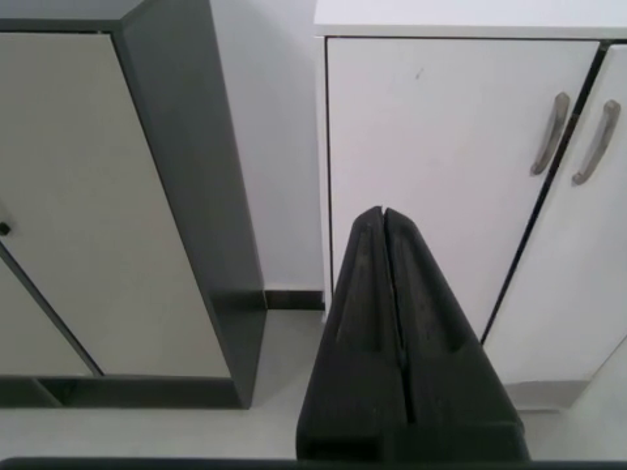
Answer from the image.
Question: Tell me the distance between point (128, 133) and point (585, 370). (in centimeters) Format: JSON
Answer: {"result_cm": 82.0}

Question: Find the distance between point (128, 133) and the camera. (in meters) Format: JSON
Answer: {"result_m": 0.462}

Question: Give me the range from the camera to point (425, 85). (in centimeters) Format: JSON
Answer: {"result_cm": 39.7}

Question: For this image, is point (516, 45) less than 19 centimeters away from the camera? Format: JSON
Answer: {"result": false}

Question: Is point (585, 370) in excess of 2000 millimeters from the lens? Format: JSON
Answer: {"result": false}

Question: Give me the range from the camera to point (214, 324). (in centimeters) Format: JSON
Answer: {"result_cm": 69.5}

